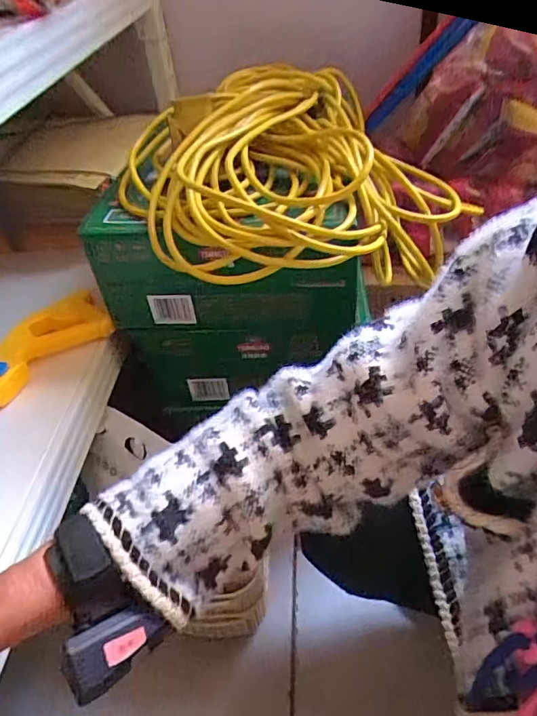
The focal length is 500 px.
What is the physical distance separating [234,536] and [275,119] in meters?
0.42

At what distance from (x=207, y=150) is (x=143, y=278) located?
13.9cm

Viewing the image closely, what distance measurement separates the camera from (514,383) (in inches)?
9.09

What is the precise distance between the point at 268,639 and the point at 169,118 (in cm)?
64.5

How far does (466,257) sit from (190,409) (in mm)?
436

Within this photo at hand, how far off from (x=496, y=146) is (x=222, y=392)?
0.53 meters

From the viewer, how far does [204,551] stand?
0.33 metres

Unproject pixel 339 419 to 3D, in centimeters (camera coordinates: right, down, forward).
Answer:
(4.4, 3.8, 31.1)

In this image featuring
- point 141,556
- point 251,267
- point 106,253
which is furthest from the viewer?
point 106,253

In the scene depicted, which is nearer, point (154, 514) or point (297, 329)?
point (154, 514)

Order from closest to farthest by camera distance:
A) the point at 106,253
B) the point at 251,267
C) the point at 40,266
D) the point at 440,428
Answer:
the point at 440,428, the point at 251,267, the point at 106,253, the point at 40,266

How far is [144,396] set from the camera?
62.2cm

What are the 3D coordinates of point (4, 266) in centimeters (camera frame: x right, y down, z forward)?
(-40.5, -14.1, 76.6)

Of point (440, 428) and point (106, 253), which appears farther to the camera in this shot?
point (106, 253)

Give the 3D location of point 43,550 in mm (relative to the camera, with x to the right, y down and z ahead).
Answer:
(-134, 115, 298)

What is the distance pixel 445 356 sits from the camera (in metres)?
0.27

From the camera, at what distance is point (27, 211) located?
70.9 cm

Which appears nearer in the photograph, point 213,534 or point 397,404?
point 397,404

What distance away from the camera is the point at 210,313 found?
0.54 metres

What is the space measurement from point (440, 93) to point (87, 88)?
53.1 centimetres

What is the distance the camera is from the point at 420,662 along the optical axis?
62.4 centimetres

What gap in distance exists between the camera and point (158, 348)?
579 millimetres

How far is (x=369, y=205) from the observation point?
46.7 centimetres
